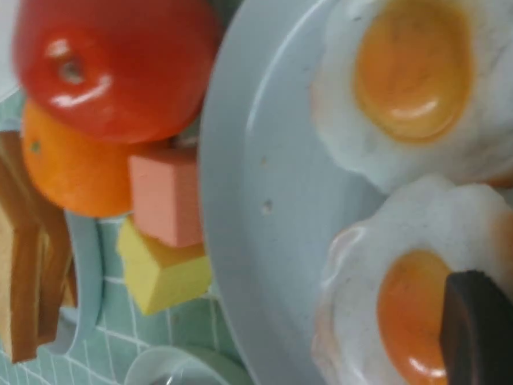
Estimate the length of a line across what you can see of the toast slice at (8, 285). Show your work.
Physical size: about 13.8 cm
Edge pixels: (4, 164), (11, 360)
Apparent size = sqrt((11 - 4)^2 + (360 - 164)^2) = 196 px
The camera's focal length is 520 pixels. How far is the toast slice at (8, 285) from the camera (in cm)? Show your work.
Distance from the camera = focal length * physical size / apparent size = 520 * 13.8 / 196 = 36.6 cm
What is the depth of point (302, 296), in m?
0.213
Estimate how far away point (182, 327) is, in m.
0.300
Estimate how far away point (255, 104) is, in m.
0.205
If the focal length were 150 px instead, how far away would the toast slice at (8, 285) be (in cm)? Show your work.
Distance from the camera = focal length * physical size / apparent size = 150 * 13.8 / 196 = 10.6 cm
